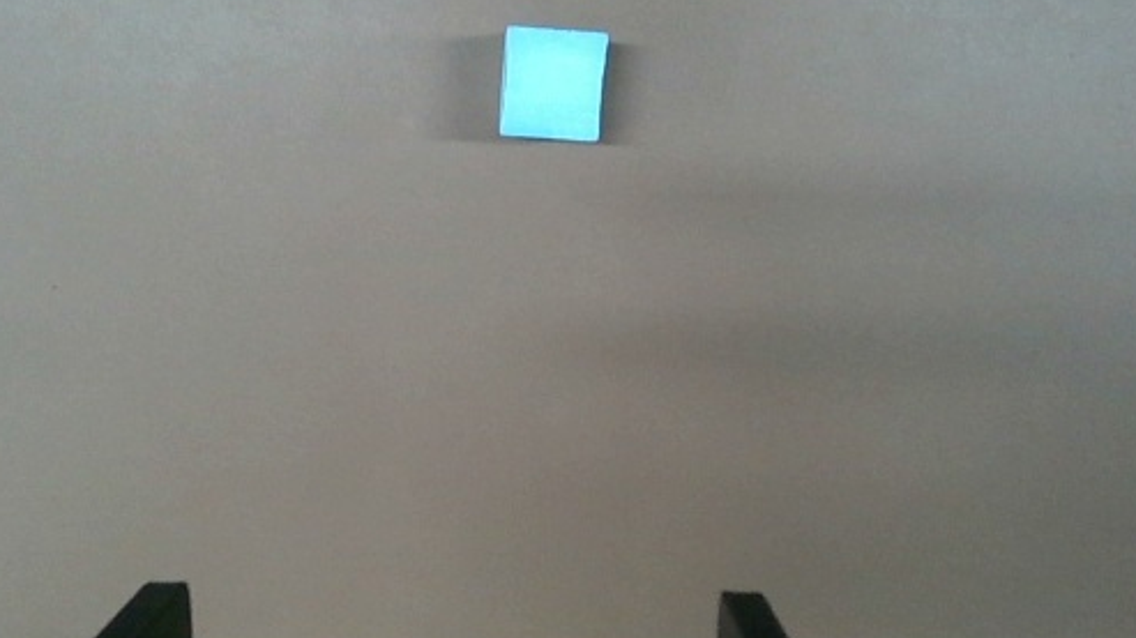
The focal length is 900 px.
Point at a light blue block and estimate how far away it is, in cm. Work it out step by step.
Location: (554, 65)
Edges: (549, 139), (557, 31)
Size in pixels = √((557 − 549)² + (139 − 31)²) = 108 px
Actual size ≈ 6.1 cm
Depth = focal length × actual size / size in pixels = 900 × 6.1 / 108 = 50.8 cm
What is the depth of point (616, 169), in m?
0.580
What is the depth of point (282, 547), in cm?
64.0
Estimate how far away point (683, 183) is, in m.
0.583
